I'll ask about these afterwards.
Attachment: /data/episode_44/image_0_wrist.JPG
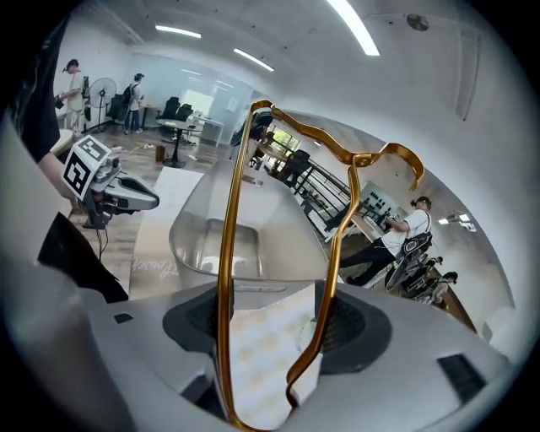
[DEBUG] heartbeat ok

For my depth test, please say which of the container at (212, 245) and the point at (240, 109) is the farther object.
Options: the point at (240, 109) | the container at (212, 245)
the point at (240, 109)
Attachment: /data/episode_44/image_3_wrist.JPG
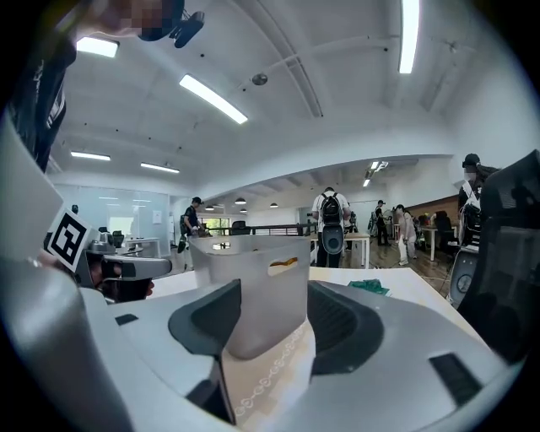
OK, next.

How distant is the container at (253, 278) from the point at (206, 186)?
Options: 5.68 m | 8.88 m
5.68 m
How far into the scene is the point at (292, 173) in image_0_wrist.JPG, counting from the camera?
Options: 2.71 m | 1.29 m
2.71 m
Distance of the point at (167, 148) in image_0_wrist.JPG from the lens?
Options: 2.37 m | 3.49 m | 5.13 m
2.37 m
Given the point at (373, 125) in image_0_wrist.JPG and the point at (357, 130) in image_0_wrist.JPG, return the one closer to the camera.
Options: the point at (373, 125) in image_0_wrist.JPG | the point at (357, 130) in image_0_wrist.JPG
the point at (373, 125) in image_0_wrist.JPG
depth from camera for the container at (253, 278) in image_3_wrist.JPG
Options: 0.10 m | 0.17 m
0.17 m
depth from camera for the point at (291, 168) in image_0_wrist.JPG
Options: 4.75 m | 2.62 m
2.62 m
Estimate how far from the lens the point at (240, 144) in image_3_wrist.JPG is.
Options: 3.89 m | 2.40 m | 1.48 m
3.89 m
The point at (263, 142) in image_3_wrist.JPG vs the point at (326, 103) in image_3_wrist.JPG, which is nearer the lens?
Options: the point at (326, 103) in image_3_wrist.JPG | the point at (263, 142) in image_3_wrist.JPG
the point at (326, 103) in image_3_wrist.JPG
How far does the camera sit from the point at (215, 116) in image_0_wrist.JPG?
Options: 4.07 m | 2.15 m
4.07 m
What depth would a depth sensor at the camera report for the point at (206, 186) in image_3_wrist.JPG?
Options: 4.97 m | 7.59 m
4.97 m
